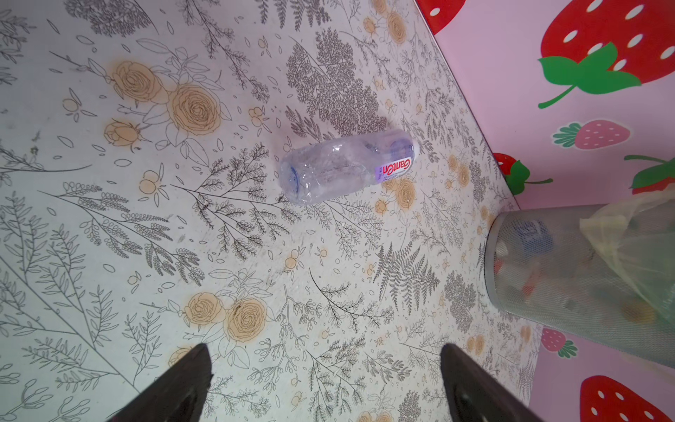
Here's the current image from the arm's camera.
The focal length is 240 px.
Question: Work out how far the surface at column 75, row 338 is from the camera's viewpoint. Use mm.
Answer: 164

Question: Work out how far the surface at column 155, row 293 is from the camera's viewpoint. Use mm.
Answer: 189

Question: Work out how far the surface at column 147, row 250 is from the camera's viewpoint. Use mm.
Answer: 186

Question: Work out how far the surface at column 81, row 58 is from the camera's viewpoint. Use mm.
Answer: 164

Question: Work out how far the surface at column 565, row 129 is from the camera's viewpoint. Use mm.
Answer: 443

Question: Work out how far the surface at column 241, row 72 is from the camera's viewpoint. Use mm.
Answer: 223

